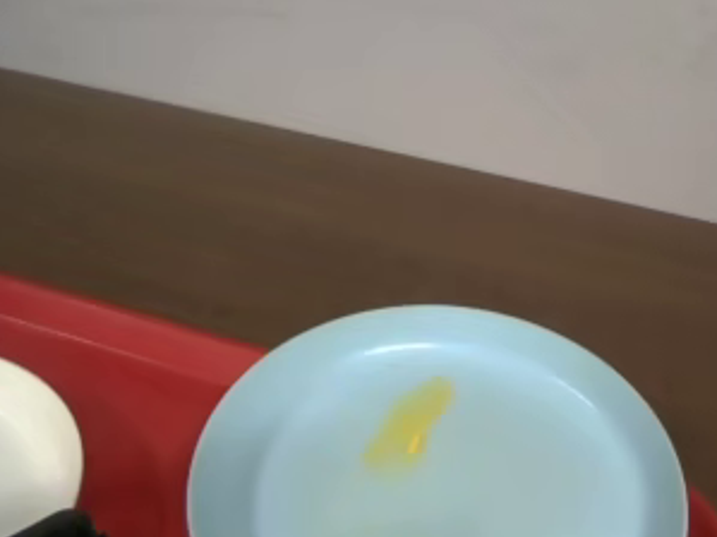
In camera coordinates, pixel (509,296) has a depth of 463 mm.
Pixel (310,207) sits 551 mm from the camera.
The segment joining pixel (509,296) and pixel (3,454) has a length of 272 mm.
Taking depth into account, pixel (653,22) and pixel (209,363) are 384 mm apart.
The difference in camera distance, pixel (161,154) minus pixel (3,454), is 284 mm.
